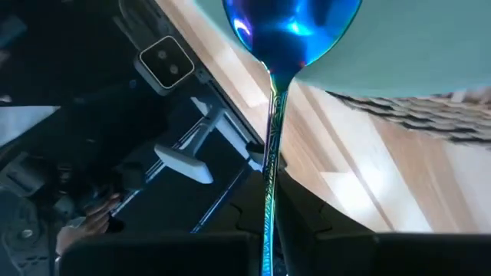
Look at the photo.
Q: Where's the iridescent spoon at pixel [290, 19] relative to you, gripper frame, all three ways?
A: 0.004m right, 0.064m up, 0.007m back
